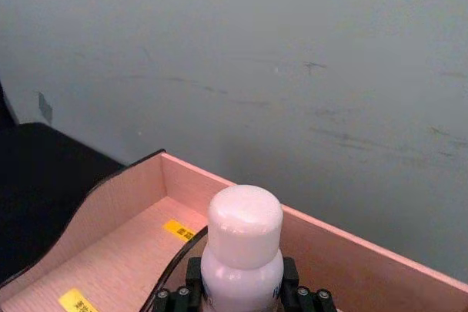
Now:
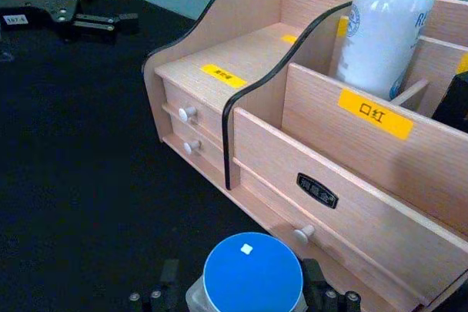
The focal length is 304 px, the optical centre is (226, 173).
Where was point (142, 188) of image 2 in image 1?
out of view
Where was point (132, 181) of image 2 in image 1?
out of view
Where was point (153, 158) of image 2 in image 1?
out of view
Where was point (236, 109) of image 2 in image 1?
out of view
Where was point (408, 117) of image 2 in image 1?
out of view
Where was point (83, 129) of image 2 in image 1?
out of view
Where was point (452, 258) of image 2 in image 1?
out of view
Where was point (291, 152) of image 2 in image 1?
out of view
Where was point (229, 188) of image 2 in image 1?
out of view
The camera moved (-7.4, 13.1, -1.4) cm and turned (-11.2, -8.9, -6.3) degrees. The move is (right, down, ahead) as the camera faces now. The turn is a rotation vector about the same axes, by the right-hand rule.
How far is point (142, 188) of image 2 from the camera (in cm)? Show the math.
Match in image 1: out of view, so can't triangulate
Depth ≈ 28.8 cm
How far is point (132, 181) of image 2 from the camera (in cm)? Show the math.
Match in image 1: out of view, so can't triangulate
Depth ≈ 29.5 cm
